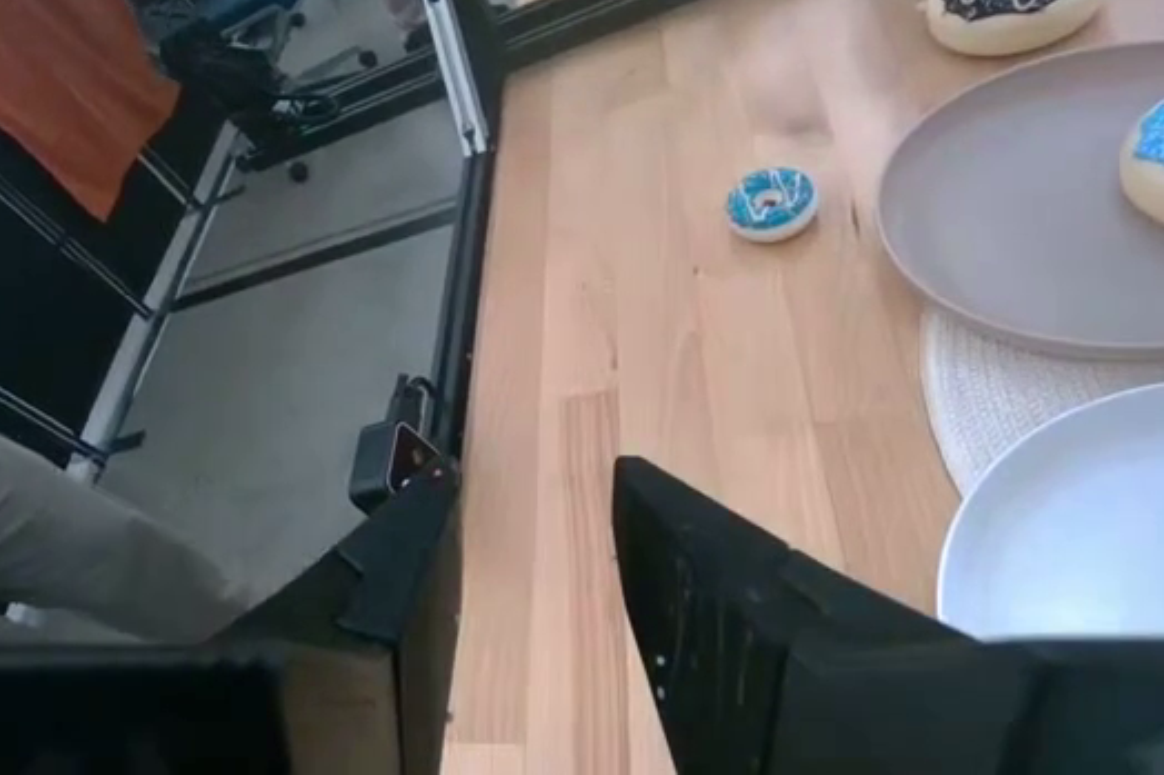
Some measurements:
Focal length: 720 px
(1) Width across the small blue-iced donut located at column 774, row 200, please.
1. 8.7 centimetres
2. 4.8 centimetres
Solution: 2.
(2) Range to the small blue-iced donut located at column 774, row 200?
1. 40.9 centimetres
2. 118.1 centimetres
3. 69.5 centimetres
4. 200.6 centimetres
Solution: 1.
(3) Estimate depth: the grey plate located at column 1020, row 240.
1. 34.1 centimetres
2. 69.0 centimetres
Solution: 1.
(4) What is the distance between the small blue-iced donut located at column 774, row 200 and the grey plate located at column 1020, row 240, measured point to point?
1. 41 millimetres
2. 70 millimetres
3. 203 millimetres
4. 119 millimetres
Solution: 4.
